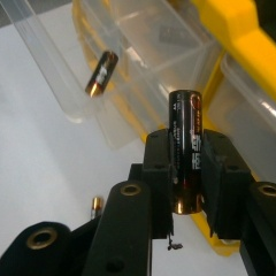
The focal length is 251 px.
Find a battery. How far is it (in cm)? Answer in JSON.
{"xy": [186, 150], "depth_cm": 10.1}
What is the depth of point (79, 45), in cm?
48.8
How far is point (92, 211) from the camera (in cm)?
36.5
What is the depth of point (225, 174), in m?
0.075
